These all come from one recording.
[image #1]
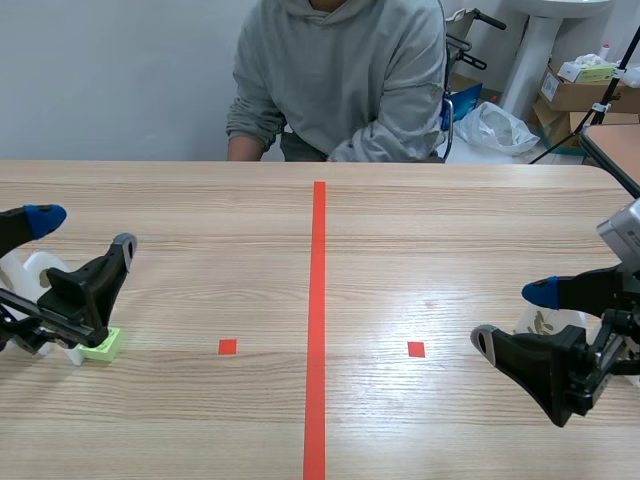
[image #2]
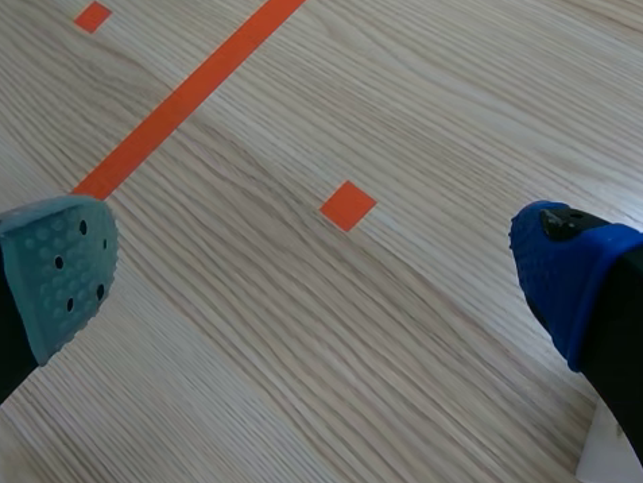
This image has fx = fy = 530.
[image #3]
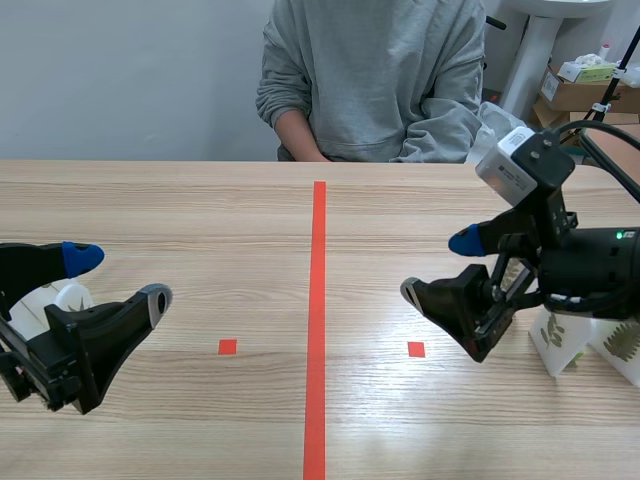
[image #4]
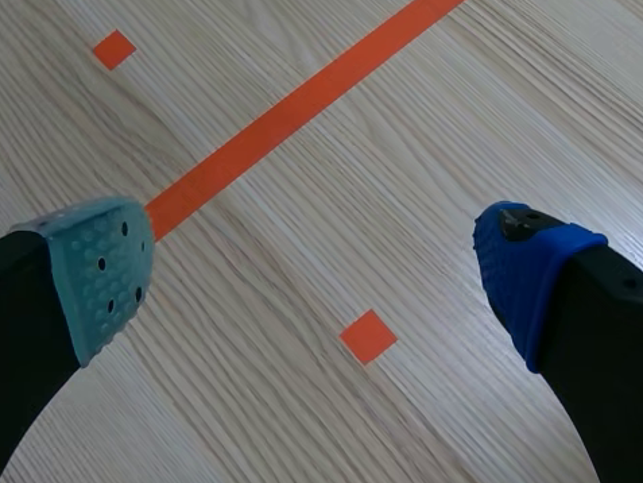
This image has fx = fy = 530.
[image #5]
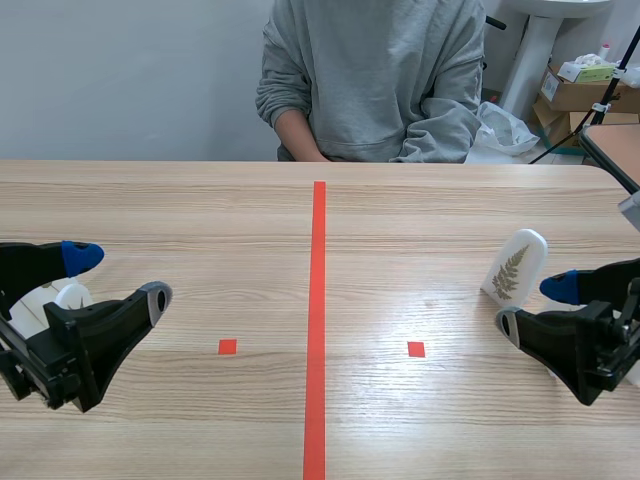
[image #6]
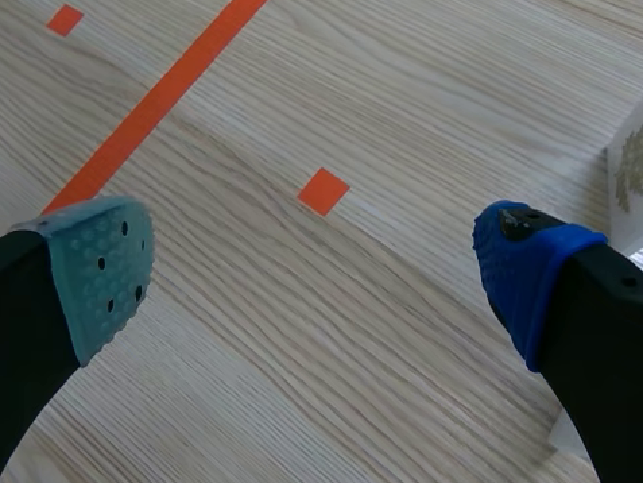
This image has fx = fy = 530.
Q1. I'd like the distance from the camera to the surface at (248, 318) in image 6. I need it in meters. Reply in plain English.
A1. The surface at (248, 318) in image 6 appears at a camera distance of 0.255 m.

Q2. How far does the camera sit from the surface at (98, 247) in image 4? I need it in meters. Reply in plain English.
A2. The surface at (98, 247) in image 4 has a depth from the camera of 0.111 m.

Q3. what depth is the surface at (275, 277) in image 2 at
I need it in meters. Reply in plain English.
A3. The distance from the camera to the surface at (275, 277) in image 2 is 0.244 m.

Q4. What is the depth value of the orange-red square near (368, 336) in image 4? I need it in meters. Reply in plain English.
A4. From where the picture was taken, the orange-red square near (368, 336) in image 4 is about 0.251 m away.

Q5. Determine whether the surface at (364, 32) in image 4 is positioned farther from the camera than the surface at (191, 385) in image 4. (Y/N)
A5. Y.

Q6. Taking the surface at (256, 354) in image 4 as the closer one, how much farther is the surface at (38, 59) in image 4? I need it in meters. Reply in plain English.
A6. Taking the surface at (256, 354) in image 4 as the reference, the surface at (38, 59) in image 4 is farther away by 0.054 m.

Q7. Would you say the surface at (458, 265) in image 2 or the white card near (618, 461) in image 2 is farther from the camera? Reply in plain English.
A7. When the surface at (458, 265) in image 2 and the white card near (618, 461) in image 2 are compared by camera distance, the farther is the surface at (458, 265) in image 2.

